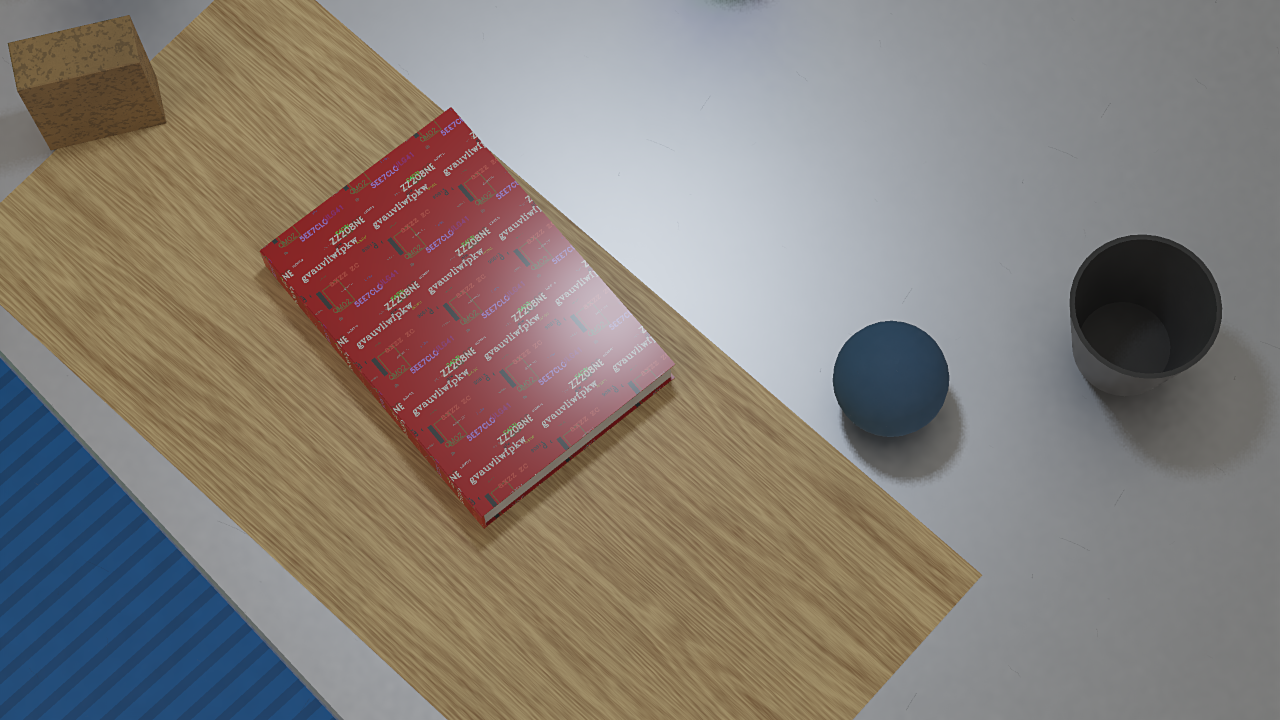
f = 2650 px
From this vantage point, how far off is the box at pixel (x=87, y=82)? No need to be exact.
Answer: approximately 1.5 meters
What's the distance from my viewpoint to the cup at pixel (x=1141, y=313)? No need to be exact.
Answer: approximately 1.6 meters
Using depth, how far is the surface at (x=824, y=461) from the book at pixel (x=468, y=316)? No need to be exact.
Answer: approximately 0.2 meters
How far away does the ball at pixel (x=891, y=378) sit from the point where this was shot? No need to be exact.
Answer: approximately 1.5 meters
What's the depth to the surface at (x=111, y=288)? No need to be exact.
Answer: approximately 1.6 meters
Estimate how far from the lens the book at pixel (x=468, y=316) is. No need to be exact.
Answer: approximately 1.5 meters
